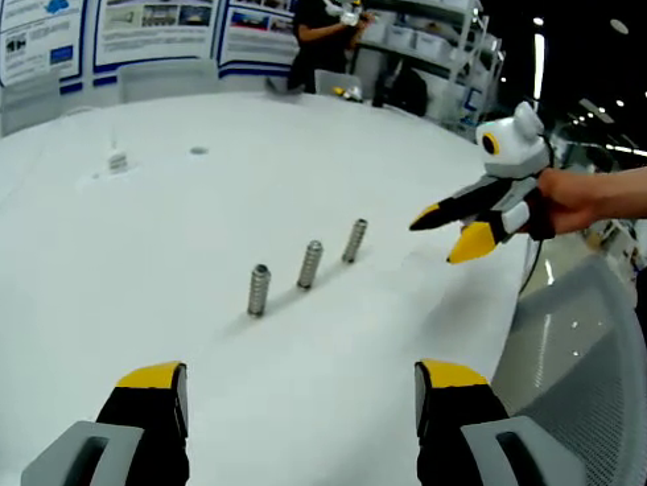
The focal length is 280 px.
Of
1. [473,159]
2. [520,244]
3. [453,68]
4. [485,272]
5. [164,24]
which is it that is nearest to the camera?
[485,272]

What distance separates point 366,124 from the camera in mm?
984

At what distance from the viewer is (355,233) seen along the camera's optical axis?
0.312 metres

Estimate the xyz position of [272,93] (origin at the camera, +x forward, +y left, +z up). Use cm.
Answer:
(99.5, 19.4, 60.2)

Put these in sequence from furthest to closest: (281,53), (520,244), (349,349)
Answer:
(281,53)
(520,244)
(349,349)

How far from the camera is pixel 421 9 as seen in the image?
1807mm

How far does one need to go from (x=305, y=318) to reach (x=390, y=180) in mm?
417

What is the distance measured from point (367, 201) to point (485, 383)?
41.1 cm

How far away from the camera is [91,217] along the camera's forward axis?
10.87 inches

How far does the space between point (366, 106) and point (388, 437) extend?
1550 millimetres

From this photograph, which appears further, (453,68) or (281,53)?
(281,53)

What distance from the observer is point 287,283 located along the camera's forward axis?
28.7 centimetres

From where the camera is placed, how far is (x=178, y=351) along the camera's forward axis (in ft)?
0.639

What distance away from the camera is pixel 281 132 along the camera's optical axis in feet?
2.204

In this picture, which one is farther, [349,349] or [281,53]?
[281,53]

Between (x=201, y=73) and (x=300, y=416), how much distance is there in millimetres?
1178

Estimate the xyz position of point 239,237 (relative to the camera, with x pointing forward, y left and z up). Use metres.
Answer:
(0.324, 0.100, 0.007)

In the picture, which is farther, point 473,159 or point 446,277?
point 473,159

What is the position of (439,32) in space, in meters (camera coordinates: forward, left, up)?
(2.573, -1.547, 2.616)

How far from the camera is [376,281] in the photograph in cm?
32.2

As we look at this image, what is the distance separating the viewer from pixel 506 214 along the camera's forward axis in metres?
0.211

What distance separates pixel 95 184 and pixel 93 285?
22.6 cm

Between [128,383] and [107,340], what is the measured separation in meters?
0.156
